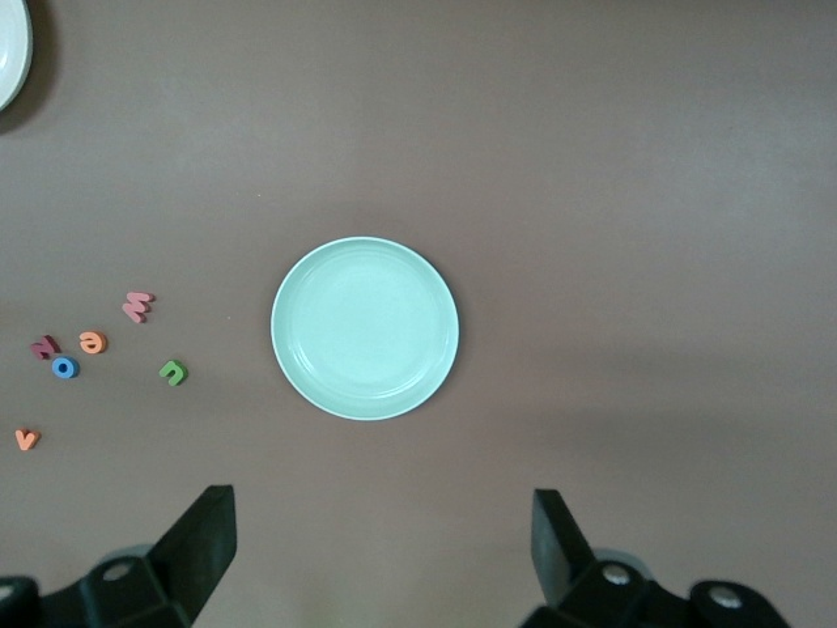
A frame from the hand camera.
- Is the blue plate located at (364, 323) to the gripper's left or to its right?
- Left.
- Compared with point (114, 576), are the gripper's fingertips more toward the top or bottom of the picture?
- Top.
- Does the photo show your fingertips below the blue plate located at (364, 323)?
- Yes.
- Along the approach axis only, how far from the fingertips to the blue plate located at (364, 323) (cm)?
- 39.1 cm.
